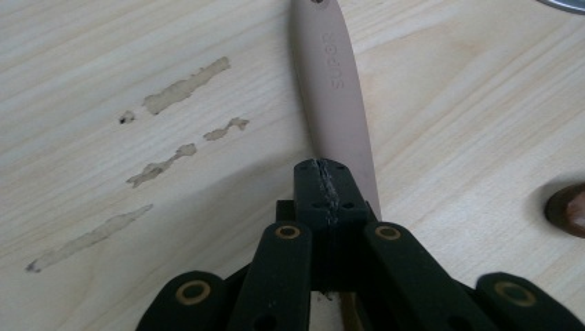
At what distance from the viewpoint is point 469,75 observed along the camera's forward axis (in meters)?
0.135

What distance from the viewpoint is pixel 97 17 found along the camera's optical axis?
0.401 feet

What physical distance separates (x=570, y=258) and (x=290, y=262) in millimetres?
138

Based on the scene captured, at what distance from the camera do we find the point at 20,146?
11.3 cm

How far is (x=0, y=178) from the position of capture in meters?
0.111

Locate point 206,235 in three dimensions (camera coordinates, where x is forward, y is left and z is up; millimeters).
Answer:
(115, 33, -27)

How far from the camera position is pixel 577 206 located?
11.7cm

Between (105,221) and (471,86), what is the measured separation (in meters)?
0.163

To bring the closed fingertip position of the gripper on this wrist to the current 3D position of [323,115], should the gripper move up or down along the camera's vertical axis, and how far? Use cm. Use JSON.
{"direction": "up", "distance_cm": 2.7}

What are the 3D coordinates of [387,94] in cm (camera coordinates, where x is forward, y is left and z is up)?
(13.0, -4.1, 3.1)

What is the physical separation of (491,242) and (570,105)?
76mm

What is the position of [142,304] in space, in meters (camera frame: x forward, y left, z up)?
(0.110, 0.055, -0.051)

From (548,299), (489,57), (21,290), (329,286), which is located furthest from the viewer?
(489,57)

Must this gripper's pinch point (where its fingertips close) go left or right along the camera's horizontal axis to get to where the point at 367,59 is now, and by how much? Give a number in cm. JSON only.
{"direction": "right", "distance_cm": 2.3}

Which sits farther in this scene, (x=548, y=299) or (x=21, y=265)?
(x=21, y=265)

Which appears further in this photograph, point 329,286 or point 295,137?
point 295,137

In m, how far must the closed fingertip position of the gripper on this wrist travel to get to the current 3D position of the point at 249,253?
0.037

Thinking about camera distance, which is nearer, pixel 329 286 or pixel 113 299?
pixel 329 286

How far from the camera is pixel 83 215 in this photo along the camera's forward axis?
112 mm

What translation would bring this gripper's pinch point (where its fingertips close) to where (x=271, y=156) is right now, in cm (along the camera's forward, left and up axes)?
(0.8, 1.8, 1.1)

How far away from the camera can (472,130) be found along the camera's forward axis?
0.432 feet

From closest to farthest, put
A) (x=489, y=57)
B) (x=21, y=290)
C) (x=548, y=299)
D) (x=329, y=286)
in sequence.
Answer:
(x=548, y=299), (x=329, y=286), (x=21, y=290), (x=489, y=57)

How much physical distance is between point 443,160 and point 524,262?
0.179 feet

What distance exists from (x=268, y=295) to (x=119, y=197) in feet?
0.288

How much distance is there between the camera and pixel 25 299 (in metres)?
0.106

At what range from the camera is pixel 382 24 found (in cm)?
13.5
